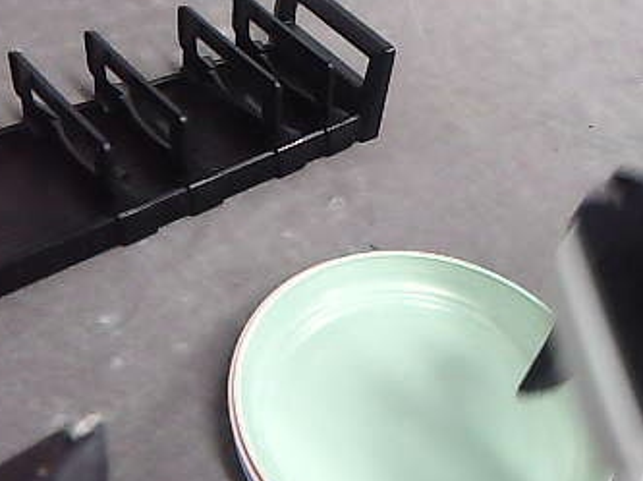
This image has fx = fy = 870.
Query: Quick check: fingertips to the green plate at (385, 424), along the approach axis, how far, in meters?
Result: Approx. 0.310 meters.
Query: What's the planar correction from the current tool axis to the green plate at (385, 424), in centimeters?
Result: It's 1.9 centimeters left and 20.0 centimeters down in the gripper's frame.
